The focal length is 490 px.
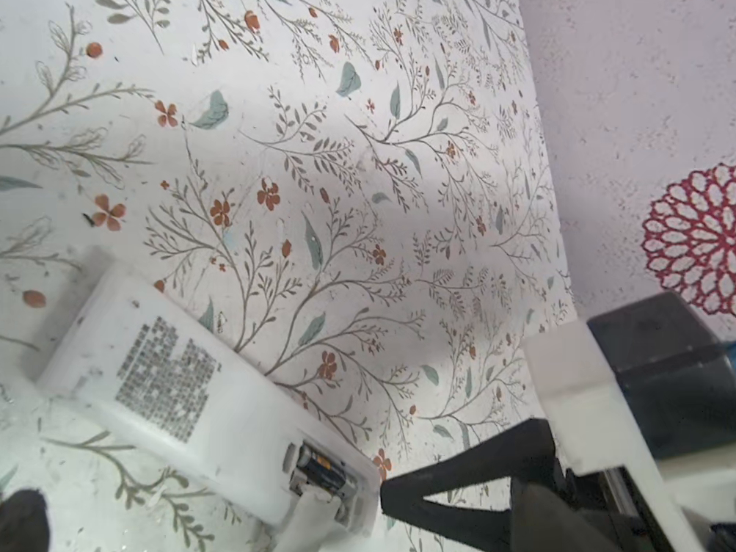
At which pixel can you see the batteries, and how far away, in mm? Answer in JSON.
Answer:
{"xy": [321, 468], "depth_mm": 239}

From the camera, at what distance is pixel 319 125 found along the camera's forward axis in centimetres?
30.1

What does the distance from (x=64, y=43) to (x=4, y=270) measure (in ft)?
0.288

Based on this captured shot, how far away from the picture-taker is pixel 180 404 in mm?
181

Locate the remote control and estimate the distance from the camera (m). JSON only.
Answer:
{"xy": [172, 379], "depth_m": 0.179}

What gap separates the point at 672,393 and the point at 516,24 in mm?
648

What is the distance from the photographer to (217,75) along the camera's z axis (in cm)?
23.7

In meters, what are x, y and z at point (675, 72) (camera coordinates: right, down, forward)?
(0.376, -0.242, 0.674)

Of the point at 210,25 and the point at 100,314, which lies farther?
the point at 210,25

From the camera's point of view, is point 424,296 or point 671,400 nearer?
point 671,400

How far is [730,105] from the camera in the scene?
65.0 centimetres

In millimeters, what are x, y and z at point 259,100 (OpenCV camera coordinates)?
(-61, -90, 259)

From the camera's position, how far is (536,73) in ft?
2.488

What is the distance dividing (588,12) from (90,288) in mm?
757

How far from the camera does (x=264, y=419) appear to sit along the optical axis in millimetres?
214

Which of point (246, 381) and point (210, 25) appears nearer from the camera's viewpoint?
point (246, 381)

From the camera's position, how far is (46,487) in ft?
0.511

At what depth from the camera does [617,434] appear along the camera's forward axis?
0.491 feet

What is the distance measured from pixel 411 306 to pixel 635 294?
478 mm
